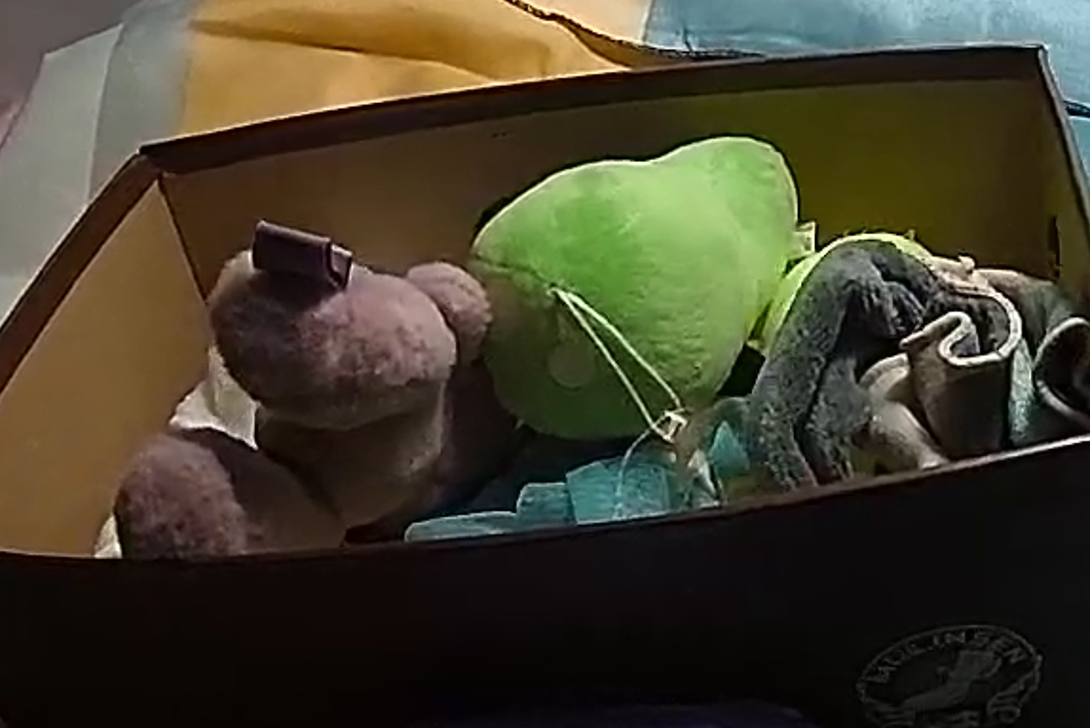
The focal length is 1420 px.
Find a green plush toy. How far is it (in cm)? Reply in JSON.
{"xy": [633, 274], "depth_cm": 37.4}
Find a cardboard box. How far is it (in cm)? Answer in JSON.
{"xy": [950, 609], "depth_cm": 31.0}
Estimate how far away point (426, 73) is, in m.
0.63
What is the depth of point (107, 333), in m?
0.45
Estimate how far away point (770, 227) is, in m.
0.43
